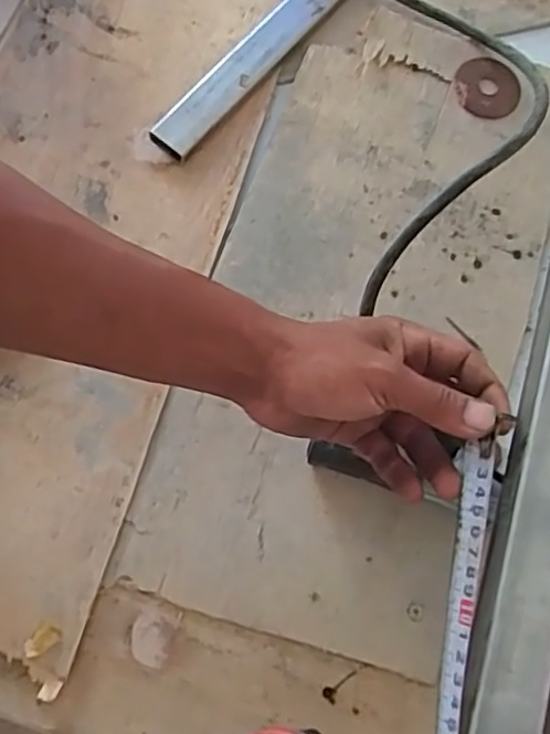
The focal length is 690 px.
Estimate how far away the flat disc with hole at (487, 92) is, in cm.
56.7
